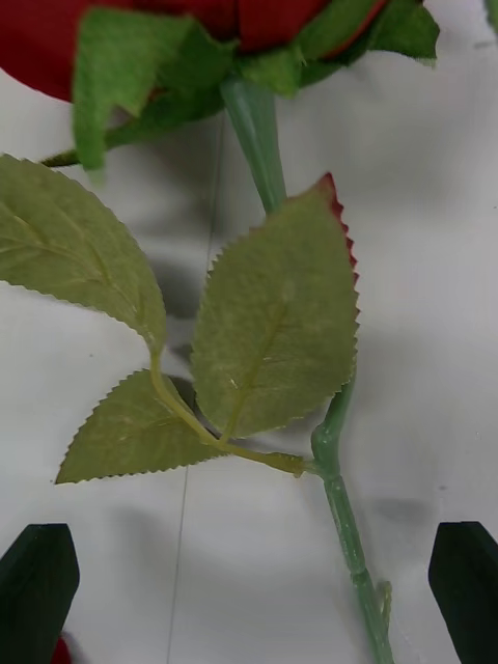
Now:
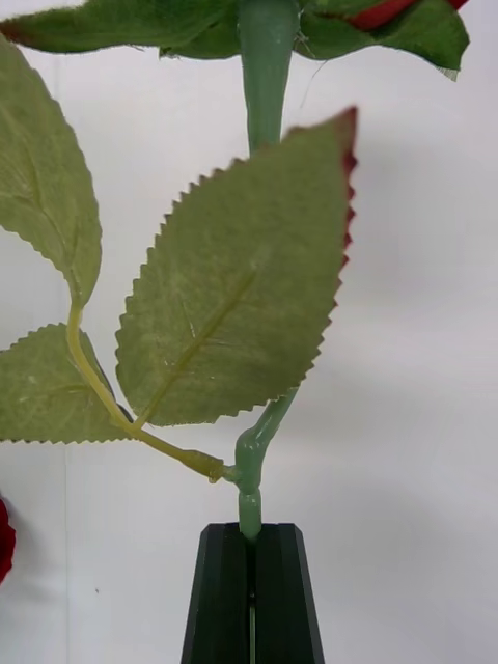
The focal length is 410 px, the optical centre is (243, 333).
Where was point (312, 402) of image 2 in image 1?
out of view
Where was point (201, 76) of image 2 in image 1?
out of view
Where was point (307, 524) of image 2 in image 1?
out of view
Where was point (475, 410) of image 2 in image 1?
out of view
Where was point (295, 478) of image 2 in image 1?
out of view
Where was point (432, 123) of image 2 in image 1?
out of view
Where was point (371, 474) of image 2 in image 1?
out of view
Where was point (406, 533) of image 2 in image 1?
out of view
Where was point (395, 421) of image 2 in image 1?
out of view
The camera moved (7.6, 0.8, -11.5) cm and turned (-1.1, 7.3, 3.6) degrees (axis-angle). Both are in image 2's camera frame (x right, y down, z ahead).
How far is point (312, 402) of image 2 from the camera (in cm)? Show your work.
Match in image 1: out of view, so can't triangulate
Depth by eye ≈ 22.8 cm
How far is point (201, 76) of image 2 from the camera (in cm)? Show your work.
Match in image 1: out of view, so can't triangulate
Depth by eye ≈ 18.9 cm
